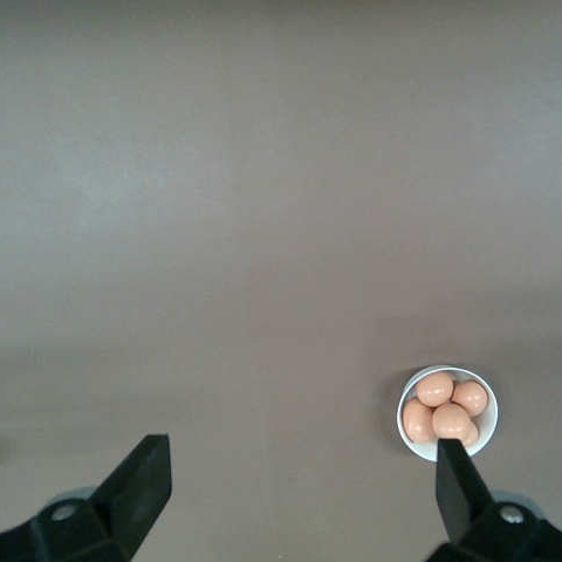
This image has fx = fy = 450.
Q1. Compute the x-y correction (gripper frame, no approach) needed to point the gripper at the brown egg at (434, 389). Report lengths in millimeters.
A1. Right by 126 millimeters; down by 103 millimeters

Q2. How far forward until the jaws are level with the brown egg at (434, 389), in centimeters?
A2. About 34.6 centimeters

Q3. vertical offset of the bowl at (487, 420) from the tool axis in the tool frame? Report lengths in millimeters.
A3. Down by 147 millimeters

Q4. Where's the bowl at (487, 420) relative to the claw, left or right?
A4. Right

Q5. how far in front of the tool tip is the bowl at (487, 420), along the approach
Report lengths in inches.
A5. About 14.1 inches

